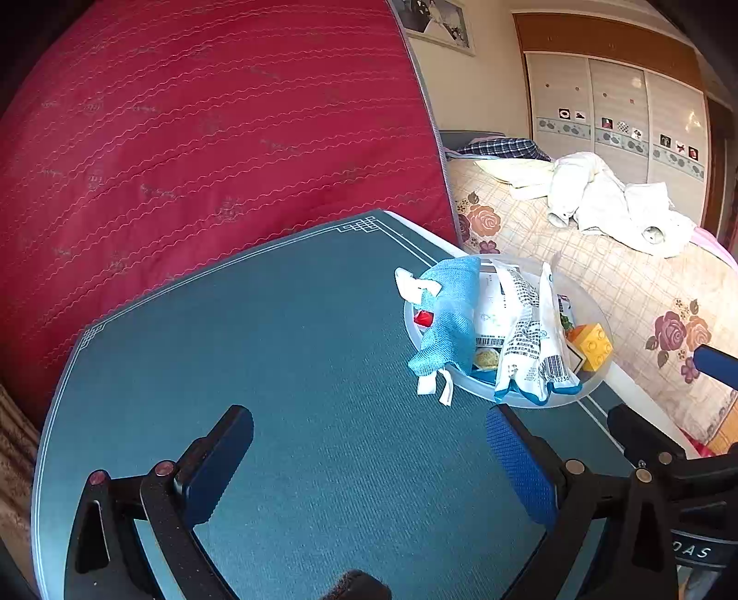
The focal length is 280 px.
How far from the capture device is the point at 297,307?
0.362m

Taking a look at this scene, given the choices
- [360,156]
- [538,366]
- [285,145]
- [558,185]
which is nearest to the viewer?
[538,366]

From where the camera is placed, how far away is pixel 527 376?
6.57 inches

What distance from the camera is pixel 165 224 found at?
504 mm

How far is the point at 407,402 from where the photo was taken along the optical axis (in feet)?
0.779

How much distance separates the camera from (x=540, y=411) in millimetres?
206

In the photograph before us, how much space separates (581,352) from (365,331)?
221mm

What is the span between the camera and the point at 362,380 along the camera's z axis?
0.261 meters

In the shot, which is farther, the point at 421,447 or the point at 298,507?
the point at 421,447

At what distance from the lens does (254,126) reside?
515 millimetres

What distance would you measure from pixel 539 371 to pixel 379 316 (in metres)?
0.197

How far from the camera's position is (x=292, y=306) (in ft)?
1.191

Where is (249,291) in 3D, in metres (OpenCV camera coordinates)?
(-0.186, -0.052, 0.409)

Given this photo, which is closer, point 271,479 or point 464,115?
point 271,479

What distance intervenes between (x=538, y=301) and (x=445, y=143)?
1.742 m

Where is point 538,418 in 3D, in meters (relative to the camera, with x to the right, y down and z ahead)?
(0.142, 0.080, 0.202)

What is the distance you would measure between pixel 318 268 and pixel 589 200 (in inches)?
36.70

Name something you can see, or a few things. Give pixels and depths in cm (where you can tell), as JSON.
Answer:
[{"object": "teal table", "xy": [286, 350], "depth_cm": 30.4}, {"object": "blue cloth", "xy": [449, 318], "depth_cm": 20.8}, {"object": "clear plastic bowl", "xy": [595, 383]}, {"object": "yellow toy brick", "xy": [592, 344], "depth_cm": 19.1}]
